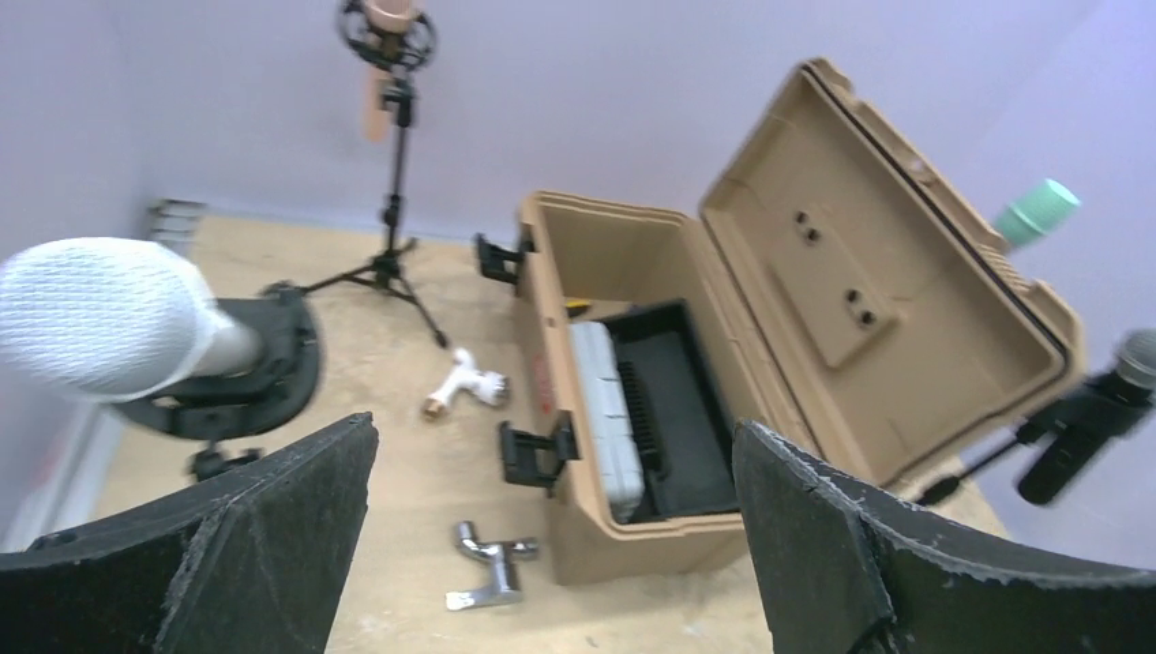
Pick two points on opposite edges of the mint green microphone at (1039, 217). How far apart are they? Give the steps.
Physical span ~ 4.3 cm
Edge pixels: (1023, 195), (1049, 231)
Span in pixels = sqrt((1049 - 1023)**2 + (231 - 195)**2) = 44 px
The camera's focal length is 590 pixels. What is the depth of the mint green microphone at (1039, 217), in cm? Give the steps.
Distance from the camera = focal length * physical span / span in pixels = 590 * 4.3 / 44 = 57.7 cm
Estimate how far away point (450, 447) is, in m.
0.654
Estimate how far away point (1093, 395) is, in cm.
42.6
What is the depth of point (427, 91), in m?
0.724
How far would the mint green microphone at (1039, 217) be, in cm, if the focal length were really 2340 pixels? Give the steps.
Distance from the camera = focal length * physical span / span in pixels = 2340 * 4.3 / 44 = 228.7 cm
